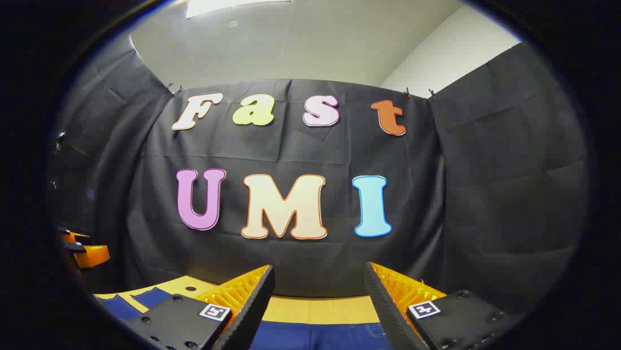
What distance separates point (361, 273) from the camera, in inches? 25.1 in
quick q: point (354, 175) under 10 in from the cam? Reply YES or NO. NO
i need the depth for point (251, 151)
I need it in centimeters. 81.4 cm
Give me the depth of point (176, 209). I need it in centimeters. 69.2 cm
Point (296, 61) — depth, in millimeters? 1812 mm
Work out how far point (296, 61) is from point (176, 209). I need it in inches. 84.9 in
